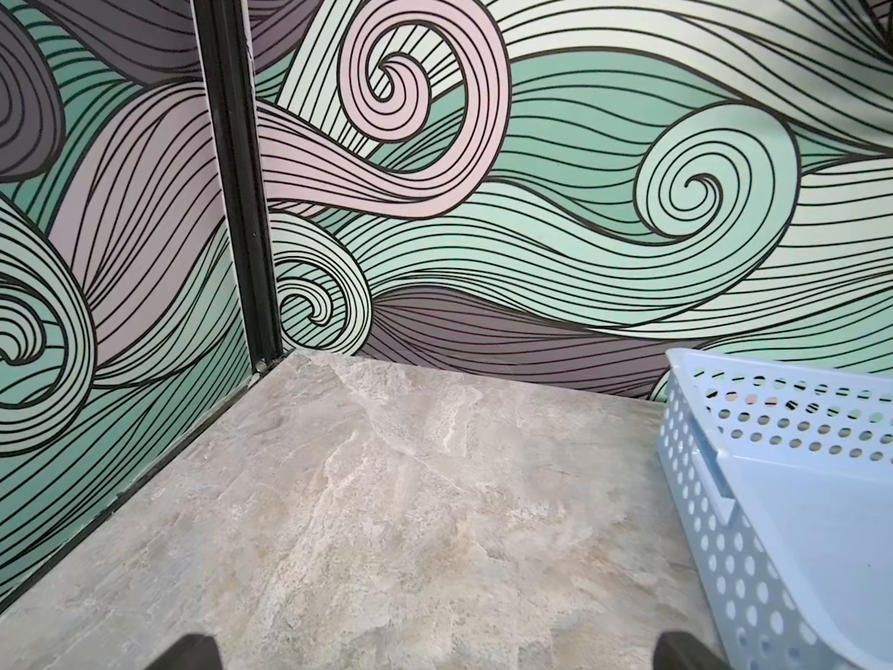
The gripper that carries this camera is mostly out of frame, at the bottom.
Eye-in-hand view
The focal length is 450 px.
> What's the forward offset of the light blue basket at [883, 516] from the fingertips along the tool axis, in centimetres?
19.7 centimetres
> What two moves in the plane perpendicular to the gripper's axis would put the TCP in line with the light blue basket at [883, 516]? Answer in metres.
0.331 metres to the right, 0.134 metres down
